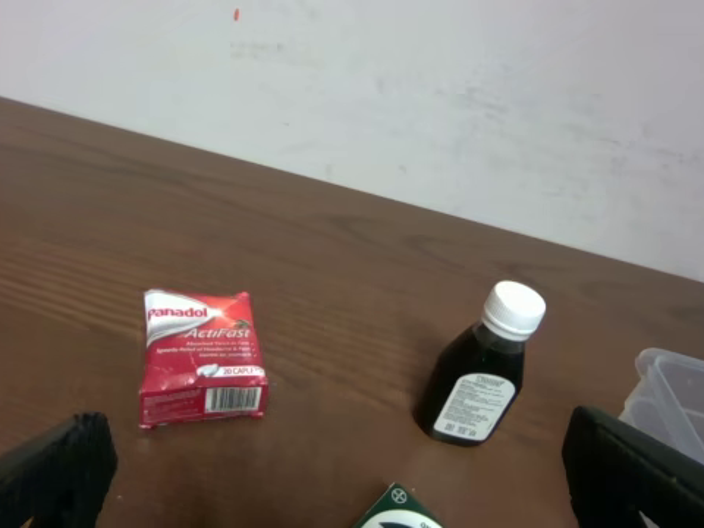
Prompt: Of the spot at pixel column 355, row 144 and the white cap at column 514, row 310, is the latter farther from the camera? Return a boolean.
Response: false

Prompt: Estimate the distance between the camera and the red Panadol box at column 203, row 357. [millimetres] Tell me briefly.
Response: Maybe 271 mm.

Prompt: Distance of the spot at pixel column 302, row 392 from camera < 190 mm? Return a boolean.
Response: false

